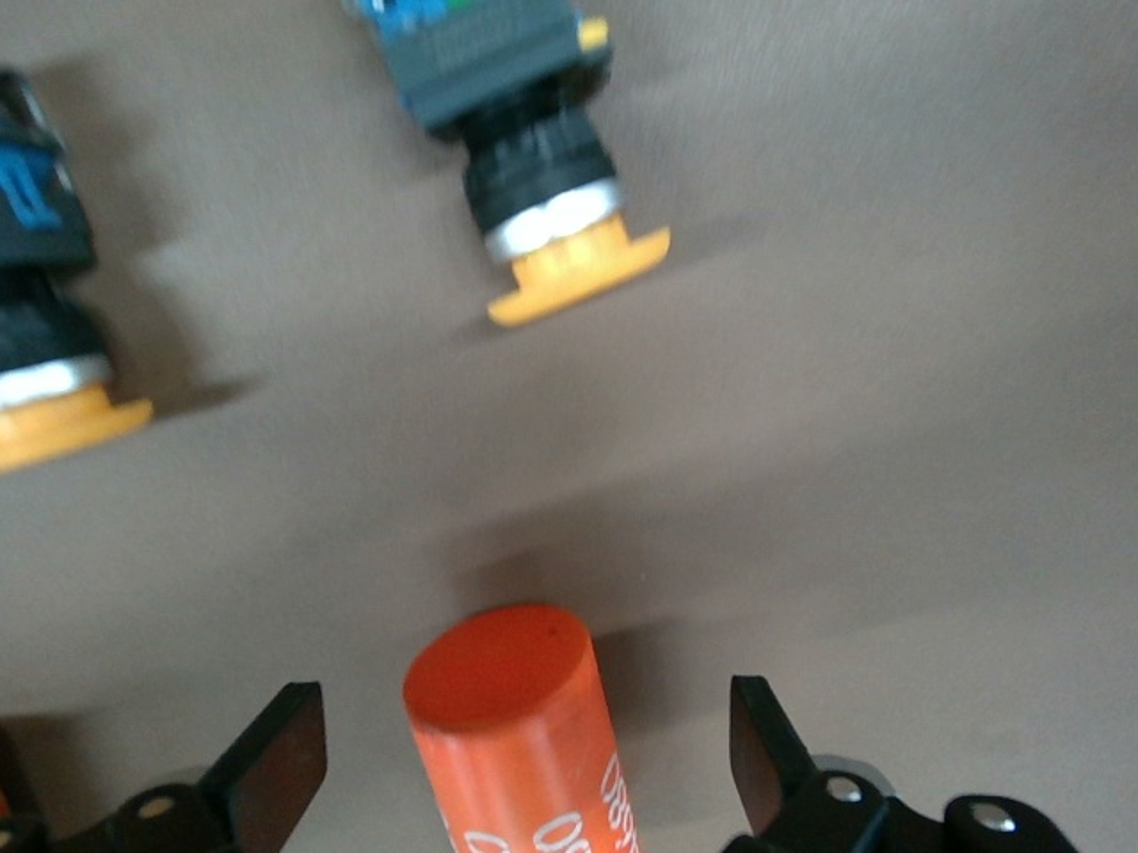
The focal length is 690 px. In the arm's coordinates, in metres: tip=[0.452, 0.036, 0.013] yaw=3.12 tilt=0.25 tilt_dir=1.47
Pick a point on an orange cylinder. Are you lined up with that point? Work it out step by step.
Orange cylinder: pixel (504, 697)
Spot straight below the gripper: (531, 695)
Offset right in the image ≈ -0.004 m
Offset up in the image ≈ 0.010 m
Image right, in the arm's axes = (cos(yaw), sin(yaw)) = (cos(3.12), sin(3.12)) = (-1.000, 0.022)
Image up, in the arm's axes = (-sin(yaw), cos(yaw)) = (-0.022, -1.000)
Move = offset right · image right + offset up · image up = -0.004 · (-1.000, 0.022) + 0.010 · (-0.022, -1.000) = (0.004, -0.010) m
Goal = tip + move = (0.452, 0.036) + (0.004, -0.010) = (0.456, 0.026) m
Length of the move = √(0.004² + (-0.010)²) = 0.011 m
Lined up (within 0.02 m)? 0.011 < 0.02, so yes
